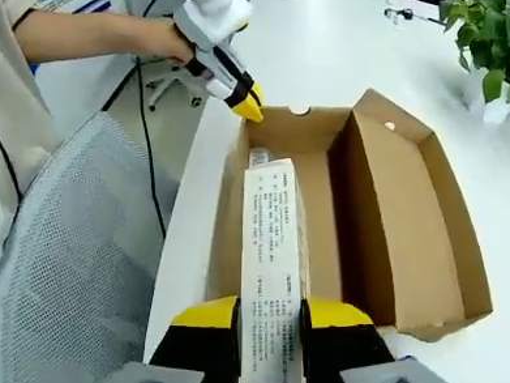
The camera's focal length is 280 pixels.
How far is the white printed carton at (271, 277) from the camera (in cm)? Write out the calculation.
Actual span ≈ 2.7 cm
Edge pixels: (241, 277), (303, 277)
Span in pixels = 303 - 241 = 62 px
Depth = focal length · actual span / span in pixels = 280 · 2.7 / 62 = 12.2 cm
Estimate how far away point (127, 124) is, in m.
1.69
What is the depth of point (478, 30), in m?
0.38
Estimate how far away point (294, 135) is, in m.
0.40
